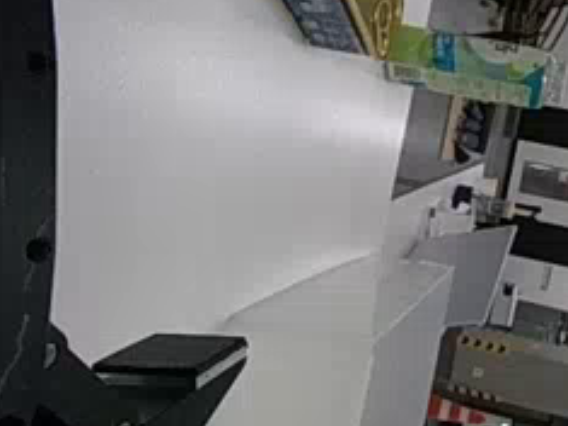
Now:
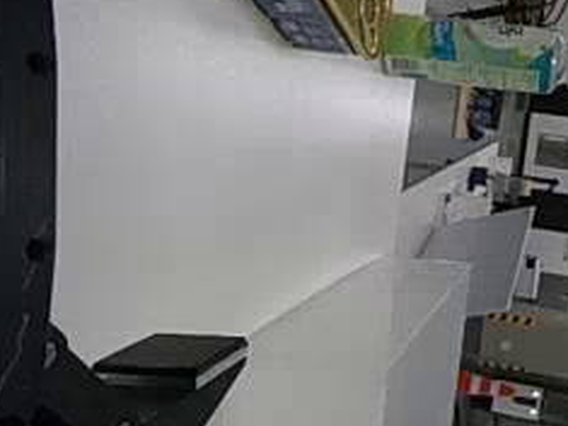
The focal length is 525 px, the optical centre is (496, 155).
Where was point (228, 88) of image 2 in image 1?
[252, 74]
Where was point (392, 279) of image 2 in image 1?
[379, 273]
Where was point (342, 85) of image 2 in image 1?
[348, 86]
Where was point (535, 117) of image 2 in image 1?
[521, 144]
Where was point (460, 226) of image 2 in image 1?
[442, 241]
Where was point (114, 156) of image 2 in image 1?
[155, 120]
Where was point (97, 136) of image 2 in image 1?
[145, 101]
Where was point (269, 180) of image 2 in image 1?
[278, 163]
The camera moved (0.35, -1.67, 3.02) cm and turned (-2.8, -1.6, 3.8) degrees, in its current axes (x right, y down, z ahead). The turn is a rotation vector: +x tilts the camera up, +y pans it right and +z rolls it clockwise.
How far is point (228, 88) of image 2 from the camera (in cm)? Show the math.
In image 1: (252, 74)
Lens distortion: small
With the camera's turn undone = (252, 74) rotated by (2.8, 1.6, -3.8) degrees = (262, 65)
Parallax in x = 262 - 228 = 34 px
Pixels from centre = 262 - 496 = -234 px
Depth = (focal length * move right - pixels from centre * move ahead) / parallax = (525 * 0.35 - (-234) * 3.02) / 34 = (183.75 - (-706.68)) / 34 = 890.43 / 34 = 26.2 cm
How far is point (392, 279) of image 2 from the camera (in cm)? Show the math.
In image 1: (379, 273)
Lens distortion: small
With the camera's turn undone = (379, 273) rotated by (2.8, 1.6, -3.8) degrees = (402, 253)
Parallax in y = 253 - 279 = -26 px
Pixels from centre = 253 - 155 = 98 px
Depth = (focal length * move down - pixels from centre * move ahead) / parallax = (525 * (-1.67) - 98 * 3.02) / (-26) = (-876.75 - 295.96) / (-26) = -1172.71 / (-26) = 45.1 cm
